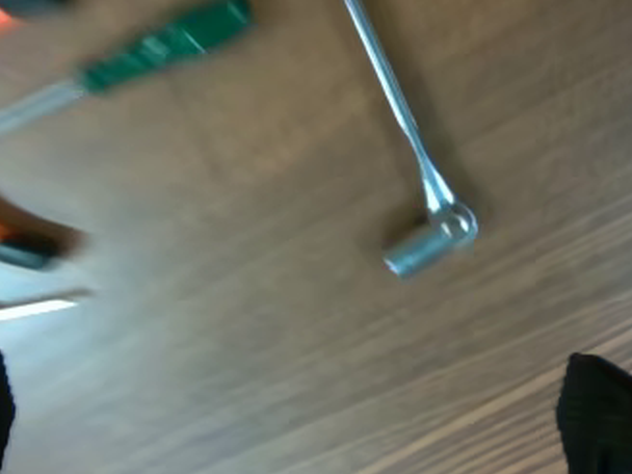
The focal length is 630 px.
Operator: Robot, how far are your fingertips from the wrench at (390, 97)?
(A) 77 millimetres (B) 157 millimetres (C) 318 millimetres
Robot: (B)
